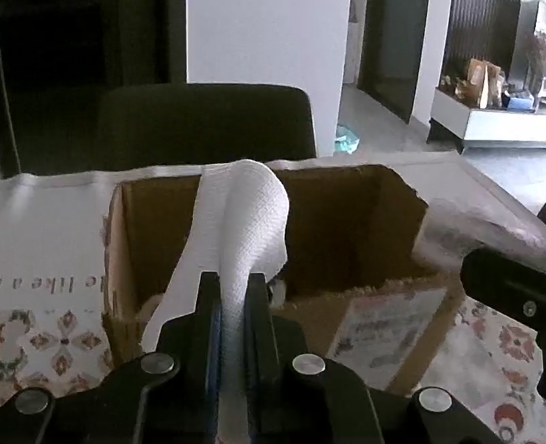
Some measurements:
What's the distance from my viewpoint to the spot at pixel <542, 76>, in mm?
2296 millimeters
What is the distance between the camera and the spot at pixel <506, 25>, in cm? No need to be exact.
235 centimeters
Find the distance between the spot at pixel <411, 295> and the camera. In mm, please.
237 millimeters
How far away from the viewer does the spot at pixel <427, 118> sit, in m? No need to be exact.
2.69 meters
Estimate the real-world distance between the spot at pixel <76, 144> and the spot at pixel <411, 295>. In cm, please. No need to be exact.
162 centimeters
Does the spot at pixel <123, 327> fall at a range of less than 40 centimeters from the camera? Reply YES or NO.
YES
